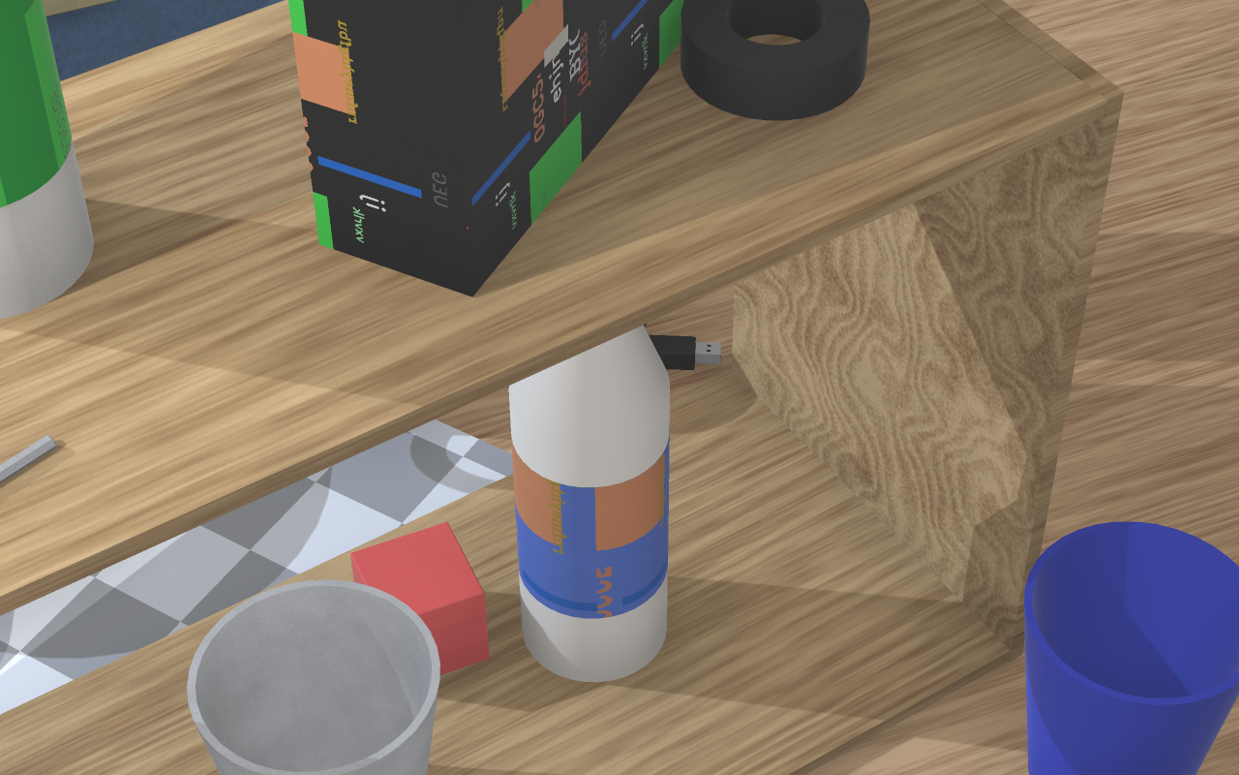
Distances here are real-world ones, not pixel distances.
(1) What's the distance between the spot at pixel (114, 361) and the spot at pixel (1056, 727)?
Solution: Roughly 15.1 inches in a straight line.
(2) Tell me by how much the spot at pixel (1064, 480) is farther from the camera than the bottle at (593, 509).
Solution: Around 6.4 inches, I think.
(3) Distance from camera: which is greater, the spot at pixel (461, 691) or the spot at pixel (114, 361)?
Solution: That would be the spot at pixel (461, 691).
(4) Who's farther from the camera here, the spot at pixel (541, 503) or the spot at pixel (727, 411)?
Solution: the spot at pixel (727, 411)
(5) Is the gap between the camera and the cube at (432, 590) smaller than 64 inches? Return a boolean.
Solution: True
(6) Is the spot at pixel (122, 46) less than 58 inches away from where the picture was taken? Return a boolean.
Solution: False
